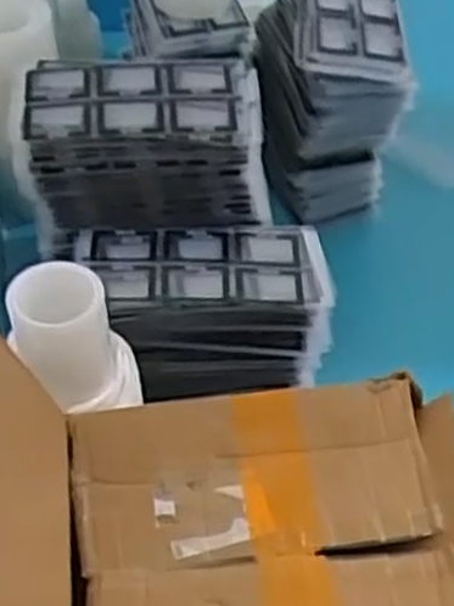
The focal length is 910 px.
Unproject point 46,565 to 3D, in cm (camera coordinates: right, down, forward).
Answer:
(-17.0, 24.8, 85.1)

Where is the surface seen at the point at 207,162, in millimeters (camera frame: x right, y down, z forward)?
(-26, -189, 1264)

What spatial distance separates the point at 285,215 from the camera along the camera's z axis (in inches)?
62.30

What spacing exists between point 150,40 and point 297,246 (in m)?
0.592

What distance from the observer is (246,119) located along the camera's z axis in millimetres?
1244

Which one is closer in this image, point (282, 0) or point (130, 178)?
point (130, 178)

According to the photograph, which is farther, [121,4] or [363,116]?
[121,4]

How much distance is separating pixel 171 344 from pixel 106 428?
27.7cm

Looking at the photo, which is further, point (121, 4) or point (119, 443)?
point (121, 4)

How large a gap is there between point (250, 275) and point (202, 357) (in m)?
0.133

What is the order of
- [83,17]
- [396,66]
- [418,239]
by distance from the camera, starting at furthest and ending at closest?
[83,17] → [418,239] → [396,66]

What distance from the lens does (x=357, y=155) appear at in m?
1.525

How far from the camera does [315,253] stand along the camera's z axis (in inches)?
48.43

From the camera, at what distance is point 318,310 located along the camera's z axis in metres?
1.181

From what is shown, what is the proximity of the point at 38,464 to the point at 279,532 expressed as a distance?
0.252 meters

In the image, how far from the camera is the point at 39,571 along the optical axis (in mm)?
841

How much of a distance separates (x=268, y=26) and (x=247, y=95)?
0.451 m

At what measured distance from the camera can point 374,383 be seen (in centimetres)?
98.4

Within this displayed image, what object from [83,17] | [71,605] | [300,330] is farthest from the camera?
[83,17]

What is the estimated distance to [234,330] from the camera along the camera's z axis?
3.957 feet

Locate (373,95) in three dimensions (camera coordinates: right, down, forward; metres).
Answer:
(0.225, -0.316, 1.424)

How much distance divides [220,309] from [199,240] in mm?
113

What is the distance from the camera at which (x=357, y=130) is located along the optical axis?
1.482 m
